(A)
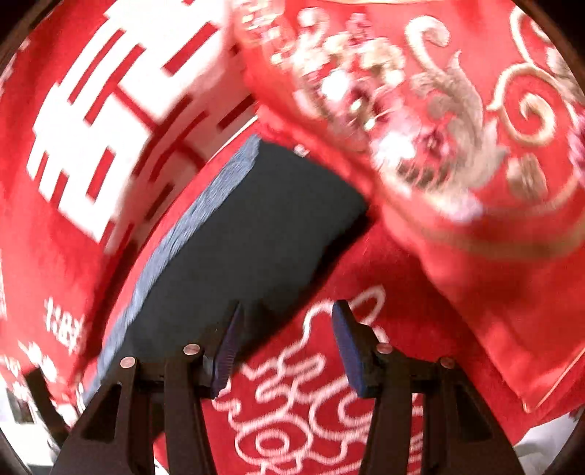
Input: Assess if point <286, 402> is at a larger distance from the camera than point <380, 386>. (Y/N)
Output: Y
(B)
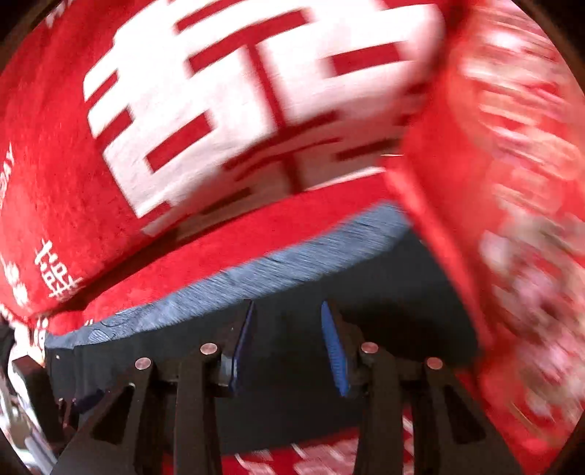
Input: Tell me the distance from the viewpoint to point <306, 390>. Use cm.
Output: 13.8 cm
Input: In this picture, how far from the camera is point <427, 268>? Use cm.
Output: 14.8 cm
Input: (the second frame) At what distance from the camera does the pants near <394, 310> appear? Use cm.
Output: 14.1 cm
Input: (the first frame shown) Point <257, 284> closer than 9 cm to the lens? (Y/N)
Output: N
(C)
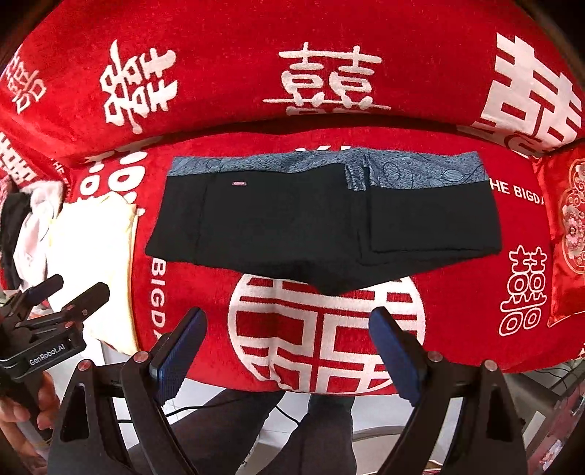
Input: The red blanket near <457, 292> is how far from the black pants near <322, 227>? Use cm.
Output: 24.1 cm
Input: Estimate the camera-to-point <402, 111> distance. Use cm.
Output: 28.2 cm
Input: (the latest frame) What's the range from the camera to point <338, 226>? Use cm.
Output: 31.2 cm
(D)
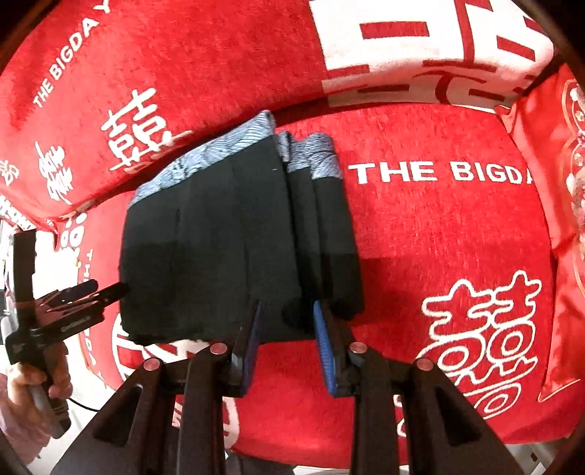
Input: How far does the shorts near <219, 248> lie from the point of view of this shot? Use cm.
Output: 18.4 cm
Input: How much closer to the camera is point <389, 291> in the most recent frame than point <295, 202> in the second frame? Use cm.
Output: 5.0 cm
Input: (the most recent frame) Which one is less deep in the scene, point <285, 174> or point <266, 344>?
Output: Point <285, 174>
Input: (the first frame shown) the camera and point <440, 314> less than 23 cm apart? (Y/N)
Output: Y
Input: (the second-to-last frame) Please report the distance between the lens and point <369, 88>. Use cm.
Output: 26.3 cm
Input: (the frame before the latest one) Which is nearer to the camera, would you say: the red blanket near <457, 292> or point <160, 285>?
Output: The red blanket near <457, 292>
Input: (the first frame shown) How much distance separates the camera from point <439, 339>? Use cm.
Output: 10.4 cm
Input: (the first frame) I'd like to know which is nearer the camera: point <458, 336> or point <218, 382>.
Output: Point <218, 382>
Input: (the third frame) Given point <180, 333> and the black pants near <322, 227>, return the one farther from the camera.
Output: The black pants near <322, 227>
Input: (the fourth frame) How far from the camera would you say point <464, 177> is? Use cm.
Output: 18.0 cm
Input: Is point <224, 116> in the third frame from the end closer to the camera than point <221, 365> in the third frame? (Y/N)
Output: Y
